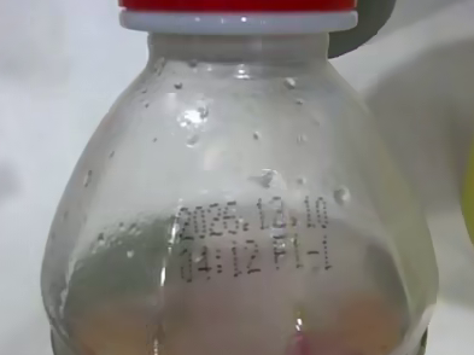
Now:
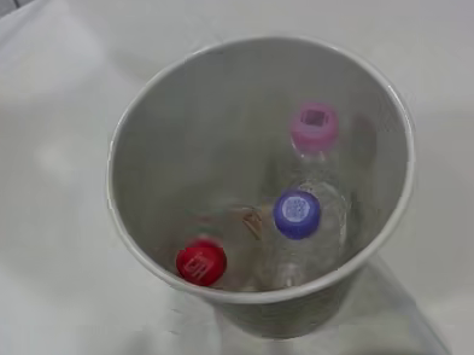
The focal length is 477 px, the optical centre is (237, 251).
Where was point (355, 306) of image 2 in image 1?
[405, 10]
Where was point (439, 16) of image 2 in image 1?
out of view
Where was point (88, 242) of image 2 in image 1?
[80, 30]
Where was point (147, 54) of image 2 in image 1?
out of view
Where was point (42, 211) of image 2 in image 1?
[23, 17]
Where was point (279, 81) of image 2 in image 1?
out of view
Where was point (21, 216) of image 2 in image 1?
out of view
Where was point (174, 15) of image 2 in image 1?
out of view
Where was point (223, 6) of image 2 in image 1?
out of view
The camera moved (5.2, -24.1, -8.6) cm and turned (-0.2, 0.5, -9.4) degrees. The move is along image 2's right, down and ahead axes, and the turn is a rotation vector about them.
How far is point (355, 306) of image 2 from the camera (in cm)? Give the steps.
Same point in image 1: (405, 10)
Lens distortion: small
With the camera's turn undone = (405, 10) rotated by (0.2, -0.5, 9.4) degrees = (438, 39)
Disparity in y = 39 - 306 = -267 px
Pixels from centre = 39 - 251 = -212 px
Depth = (focal length · move down - pixels from centre · move ahead) / disparity = (477 · (-24.1) - (-212) · (-8.6)) / (-267) = (-11495.7 - 1823.2) / (-267) = -13318.9 / (-267) = 49.9 cm
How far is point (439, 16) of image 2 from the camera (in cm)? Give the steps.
Same point in image 1: out of view, so can't triangulate
Depth ≈ 62.4 cm
